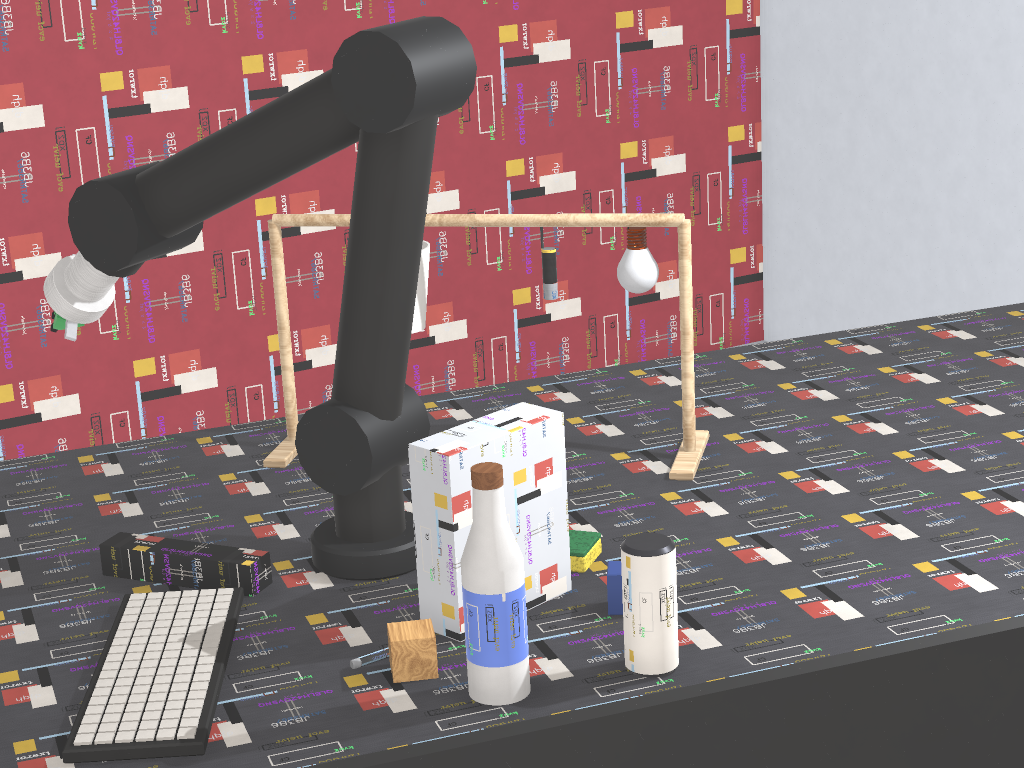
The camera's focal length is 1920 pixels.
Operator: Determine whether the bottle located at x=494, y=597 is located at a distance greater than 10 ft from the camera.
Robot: Nope
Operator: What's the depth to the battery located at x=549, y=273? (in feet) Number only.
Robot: 7.9
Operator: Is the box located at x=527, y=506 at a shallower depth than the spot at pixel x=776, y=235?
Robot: Yep
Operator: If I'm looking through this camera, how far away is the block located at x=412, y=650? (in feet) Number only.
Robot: 6.2
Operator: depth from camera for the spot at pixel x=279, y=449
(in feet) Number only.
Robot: 8.3
